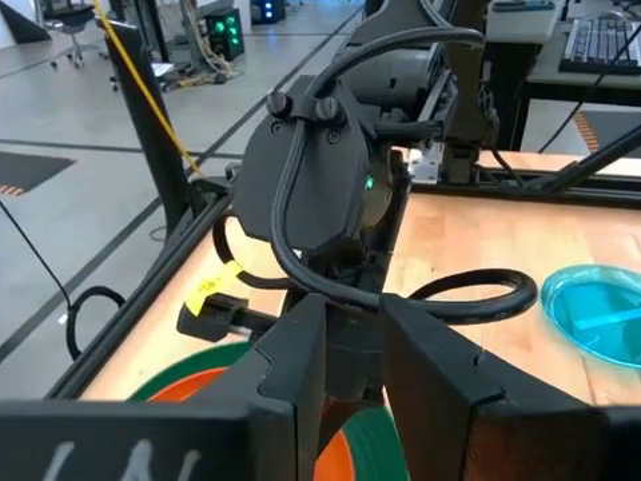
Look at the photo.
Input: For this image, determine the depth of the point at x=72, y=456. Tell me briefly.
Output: The point at x=72, y=456 has a depth from the camera of 0.1ft.
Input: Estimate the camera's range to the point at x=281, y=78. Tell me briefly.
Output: From the viewpoint of this photo, the point at x=281, y=78 is 14.9ft away.
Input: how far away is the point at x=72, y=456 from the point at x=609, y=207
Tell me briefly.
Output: The estimated distance from the point at x=72, y=456 to the point at x=609, y=207 is 2.6ft.
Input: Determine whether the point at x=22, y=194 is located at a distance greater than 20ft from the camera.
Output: no
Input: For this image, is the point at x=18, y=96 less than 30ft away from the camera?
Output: yes
